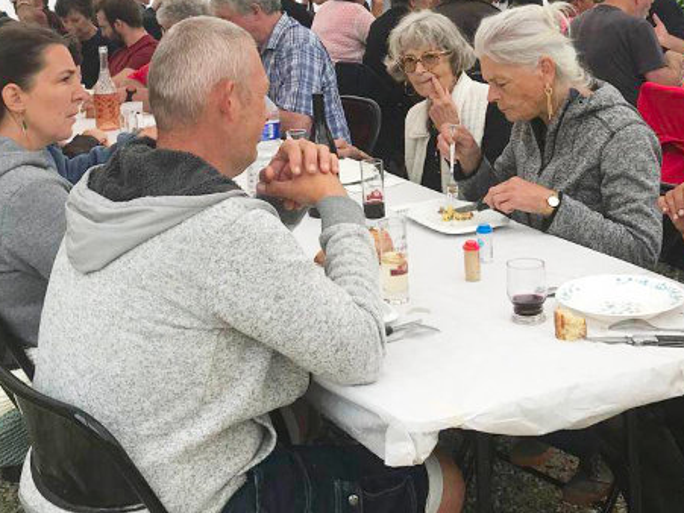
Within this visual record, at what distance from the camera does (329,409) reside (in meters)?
1.98

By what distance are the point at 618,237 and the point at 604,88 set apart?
45 centimetres

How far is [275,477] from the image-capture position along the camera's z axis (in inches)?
76.7

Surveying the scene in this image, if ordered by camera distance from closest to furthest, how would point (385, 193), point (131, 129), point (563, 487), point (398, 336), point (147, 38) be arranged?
point (398, 336)
point (563, 487)
point (385, 193)
point (131, 129)
point (147, 38)

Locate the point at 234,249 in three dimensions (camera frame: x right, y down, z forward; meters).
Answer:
(-0.17, -0.01, 1.70)

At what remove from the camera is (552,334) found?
2.12 meters

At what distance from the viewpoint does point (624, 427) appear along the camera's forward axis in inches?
87.8

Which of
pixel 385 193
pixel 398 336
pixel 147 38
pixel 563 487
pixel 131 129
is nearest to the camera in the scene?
pixel 398 336

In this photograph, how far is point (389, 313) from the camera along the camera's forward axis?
221 centimetres

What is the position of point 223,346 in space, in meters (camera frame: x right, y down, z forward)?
(-0.19, 0.15, 1.77)

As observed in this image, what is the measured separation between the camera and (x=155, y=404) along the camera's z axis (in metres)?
1.76

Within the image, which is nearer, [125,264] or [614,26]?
[125,264]

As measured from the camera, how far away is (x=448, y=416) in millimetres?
1802

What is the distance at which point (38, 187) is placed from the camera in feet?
8.33

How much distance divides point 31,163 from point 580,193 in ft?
4.65

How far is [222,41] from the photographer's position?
6.28 feet

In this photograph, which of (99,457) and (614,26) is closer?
(99,457)

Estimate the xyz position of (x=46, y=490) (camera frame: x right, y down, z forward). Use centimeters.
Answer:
(-52, 41, 192)

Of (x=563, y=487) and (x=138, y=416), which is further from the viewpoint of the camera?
(x=563, y=487)

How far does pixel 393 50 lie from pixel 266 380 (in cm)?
236

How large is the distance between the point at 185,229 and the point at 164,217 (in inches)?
1.5

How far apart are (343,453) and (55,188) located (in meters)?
0.99

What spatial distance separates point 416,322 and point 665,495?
616 mm
